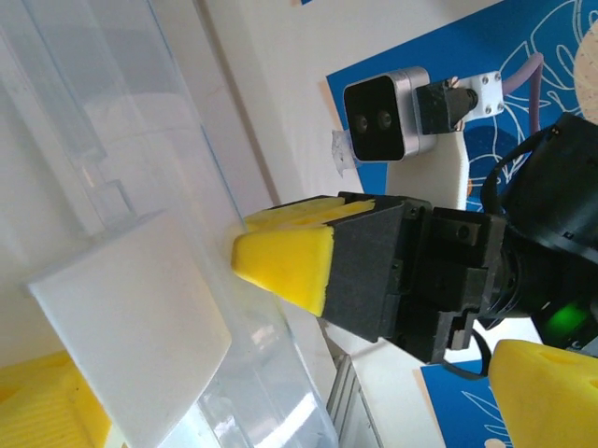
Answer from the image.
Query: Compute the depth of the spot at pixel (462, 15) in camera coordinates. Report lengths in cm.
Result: Approximately 50.6cm.
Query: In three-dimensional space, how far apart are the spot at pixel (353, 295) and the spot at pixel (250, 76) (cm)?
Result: Approximately 54.6cm.
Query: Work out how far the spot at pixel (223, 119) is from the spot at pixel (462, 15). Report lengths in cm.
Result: Approximately 36.2cm.
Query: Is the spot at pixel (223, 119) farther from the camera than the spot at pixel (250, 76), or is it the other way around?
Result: The spot at pixel (250, 76).
